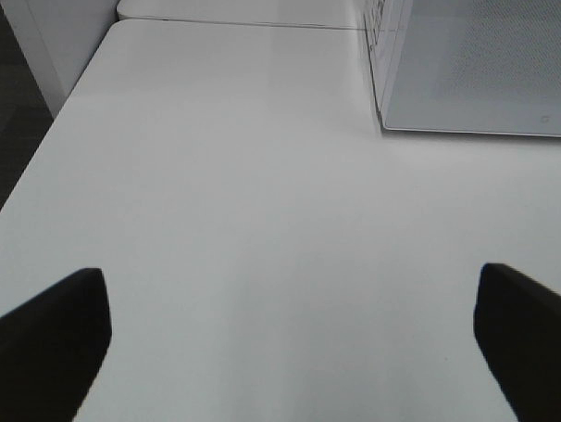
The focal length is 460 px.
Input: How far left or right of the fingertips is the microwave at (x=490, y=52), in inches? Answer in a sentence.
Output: Measured left/right from the fingertips, the microwave at (x=490, y=52) sits 7.7 inches right.
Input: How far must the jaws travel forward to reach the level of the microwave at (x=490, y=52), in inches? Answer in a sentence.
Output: Ignoring sideways offset, the microwave at (x=490, y=52) is ahead of the fingertips along the gripper's pointing direction by 14.1 inches.
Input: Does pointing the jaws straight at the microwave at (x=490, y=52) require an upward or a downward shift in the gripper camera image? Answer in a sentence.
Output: In image space, the end effector points at the microwave at (x=490, y=52) after moving up.
